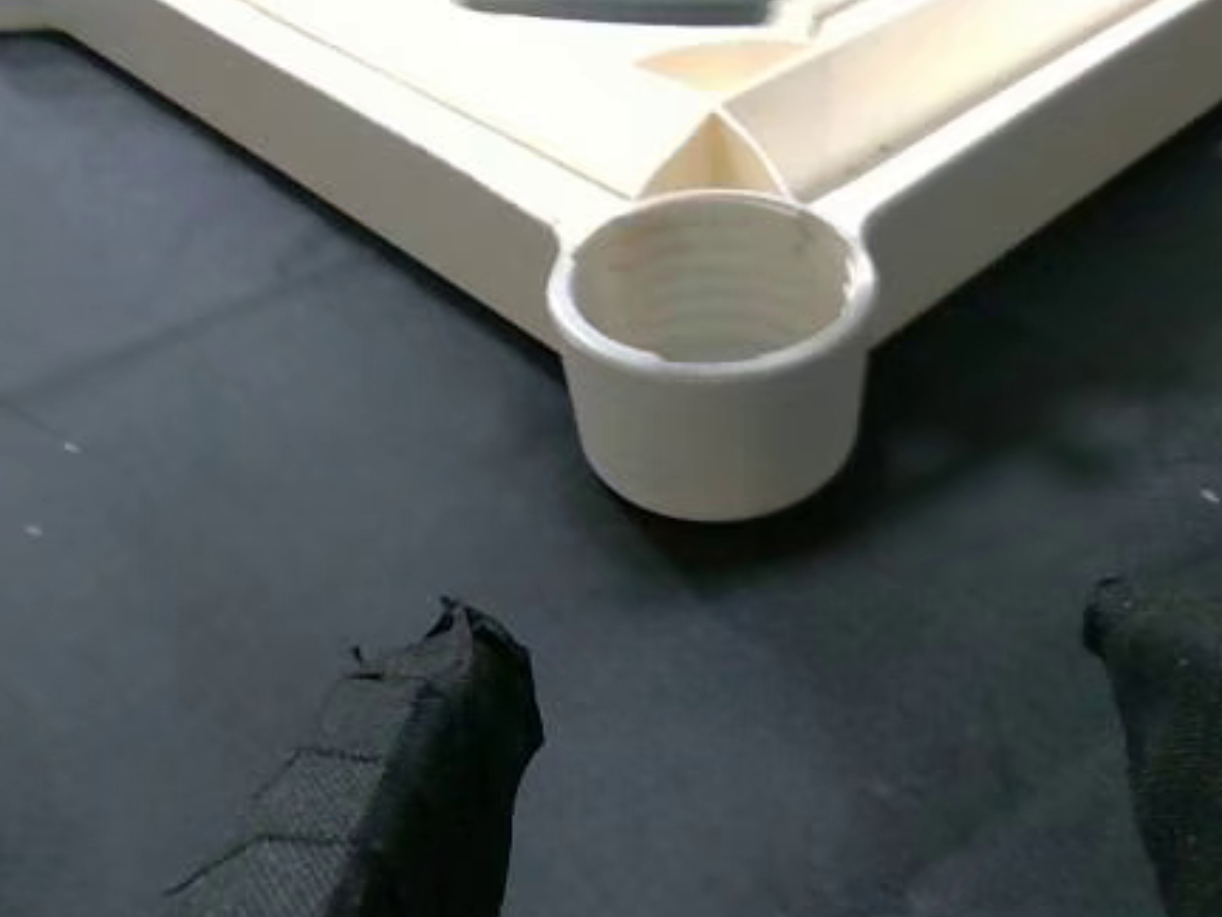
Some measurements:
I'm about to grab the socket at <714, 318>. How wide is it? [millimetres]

Approximately 51 mm.

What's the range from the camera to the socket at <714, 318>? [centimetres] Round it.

Approximately 22 cm.

